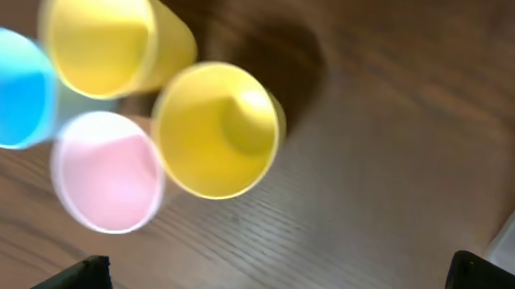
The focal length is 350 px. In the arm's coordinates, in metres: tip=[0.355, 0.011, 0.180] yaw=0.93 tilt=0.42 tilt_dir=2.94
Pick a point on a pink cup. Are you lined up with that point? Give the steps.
Pink cup: pixel (107, 169)
Spot straight below the gripper: (314, 174)
Offset right in the image ~ -0.149 m
Offset up in the image ~ 0.005 m
Image right, in the arm's axes = (cos(yaw), sin(yaw)) = (cos(0.93), sin(0.93)) = (0.598, 0.802)
Image up, in the arm's axes = (-sin(yaw), cos(yaw)) = (-0.802, 0.598)
Move = offset right * image right + offset up * image up = -0.149 * (0.598, 0.802) + 0.005 * (-0.802, 0.598) = (-0.093, -0.117) m
Goal = tip + move = (0.355, 0.011) + (-0.093, -0.117) = (0.262, -0.106) m
Distance to move = sqrt((-0.093)**2 + (-0.117)**2) = 0.149 m
Lined up (within 0.02 m)? 0.149 >= 0.02, so no
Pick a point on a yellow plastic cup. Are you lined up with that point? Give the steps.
Yellow plastic cup: pixel (119, 42)
Spot straight below the gripper: (314, 174)
Offset right in the image ~ -0.137 m
Offset up in the image ~ 0.096 m
Image right, in the arm's axes = (cos(yaw), sin(yaw)) = (cos(0.93), sin(0.93)) = (0.598, 0.802)
Image up, in the arm's axes = (-sin(yaw), cos(yaw)) = (-0.802, 0.598)
Move = offset right * image right + offset up * image up = -0.137 * (0.598, 0.802) + 0.096 * (-0.802, 0.598) = (-0.159, -0.052) m
Goal = tip + move = (0.355, 0.011) + (-0.159, -0.052) = (0.196, -0.041) m
Distance to move = sqrt((-0.159)**2 + (-0.052)**2) = 0.167 m
Lined up (within 0.02 m)? 0.167 >= 0.02, so no
